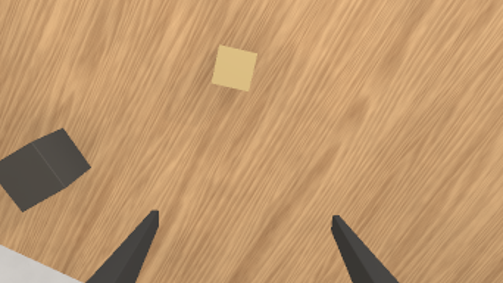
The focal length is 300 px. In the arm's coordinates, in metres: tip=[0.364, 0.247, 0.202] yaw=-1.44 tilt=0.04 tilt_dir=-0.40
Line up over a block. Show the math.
Block: pixel (40, 168)
Spot straight below the gripper: (242, 158)
Error right in the picture ≈ -0.158 m
Error up in the picture ≈ 0.004 m
Picture right, in the arm's axes = (cos(yaw), sin(yaw)) = (cos(-1.44), sin(-1.44)) = (0.130, -0.991)
Picture up, in the arm's axes = (-sin(yaw), cos(yaw)) = (0.991, 0.130)
Move = error right × picture right + error up × picture up = -0.158 × (0.130, -0.991) + 0.004 × (0.991, 0.130) = (-0.017, 0.157) m
New position = tip + move = (0.364, 0.247) + (-0.017, 0.157) = (0.347, 0.404) m
Distance to move = √((-0.017)² + 0.157²) = 0.158 m
Lined up before the move (within 0.02 m)? 0.158 ≥ 0.02, so no
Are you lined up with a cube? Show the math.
Cube: pixel (234, 68)
Spot straight below the gripper: (242, 158)
Error right in the picture ≈ -0.008 m
Error up in the picture ≈ 0.083 m
Picture right, in the arm's axes = (cos(yaw), sin(yaw)) = (cos(-1.44), sin(-1.44)) = (0.130, -0.991)
Picture up, in the arm's axes = (-sin(yaw), cos(yaw)) = (0.991, 0.130)
Move = error right × picture right + error up × picture up = -0.008 × (0.130, -0.991) + 0.083 × (0.991, 0.130) = (0.081, 0.019) m
New position = tip + move = (0.364, 0.247) + (0.081, 0.019) = (0.445, 0.266) m
Distance to move = √(0.081² + 0.019²) = 0.083 m
Lined up (within 0.02 m)? 0.083 ≥ 0.02, so no
